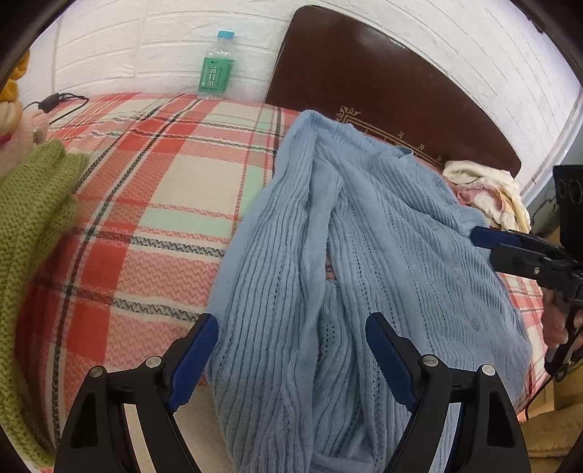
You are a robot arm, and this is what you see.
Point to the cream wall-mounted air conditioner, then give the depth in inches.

I can't find the cream wall-mounted air conditioner in this picture.

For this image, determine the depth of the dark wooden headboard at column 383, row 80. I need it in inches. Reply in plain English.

The range from the camera to the dark wooden headboard at column 383, row 80 is 13.1 inches.

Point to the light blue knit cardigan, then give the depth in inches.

column 364, row 255, 7.1 inches

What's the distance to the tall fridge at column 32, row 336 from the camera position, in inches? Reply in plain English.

I can't find the tall fridge in this picture.

